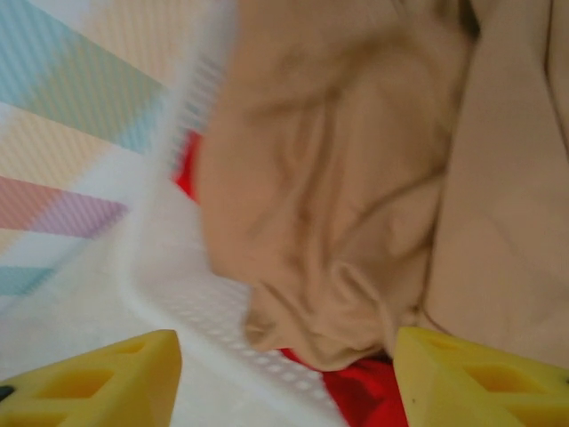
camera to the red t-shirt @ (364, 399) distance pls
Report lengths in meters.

About 0.176 meters.

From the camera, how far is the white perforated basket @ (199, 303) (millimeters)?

Depth: 274 millimeters.

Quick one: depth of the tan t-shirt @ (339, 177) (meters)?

The depth is 0.188 meters.

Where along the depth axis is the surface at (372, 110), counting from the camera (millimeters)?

About 179 millimeters from the camera.

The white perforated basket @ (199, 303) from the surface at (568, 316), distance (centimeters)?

roughly 22.8 centimeters

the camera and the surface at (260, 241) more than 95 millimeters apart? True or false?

true

